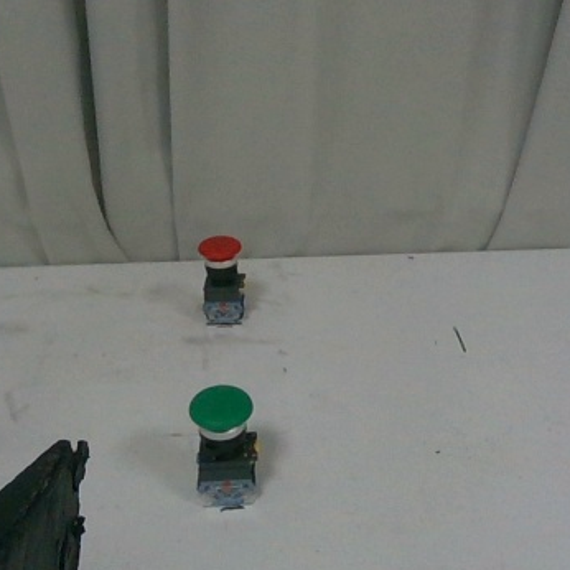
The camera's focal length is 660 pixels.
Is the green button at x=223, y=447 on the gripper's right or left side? Left
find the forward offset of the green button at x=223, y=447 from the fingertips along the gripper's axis About 22.0 cm
